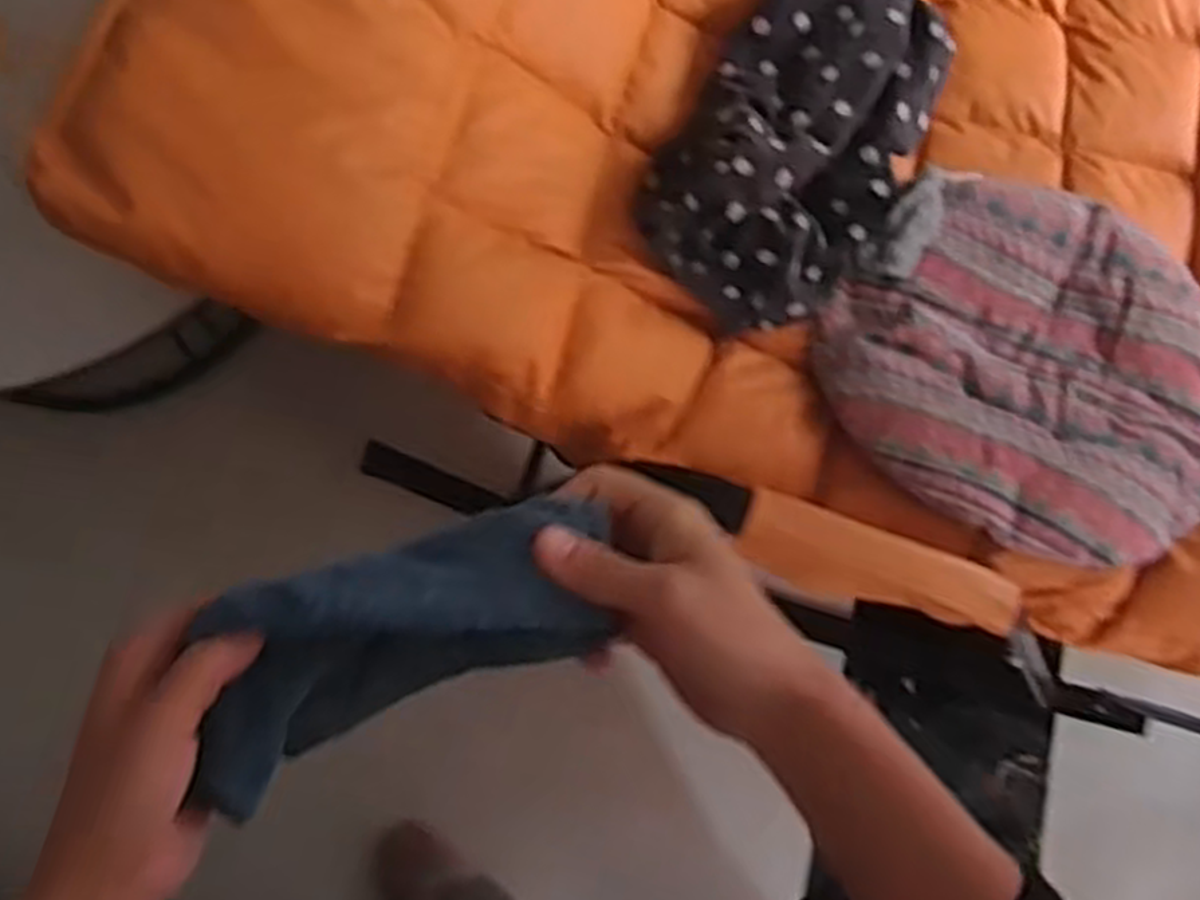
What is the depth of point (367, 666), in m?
0.402
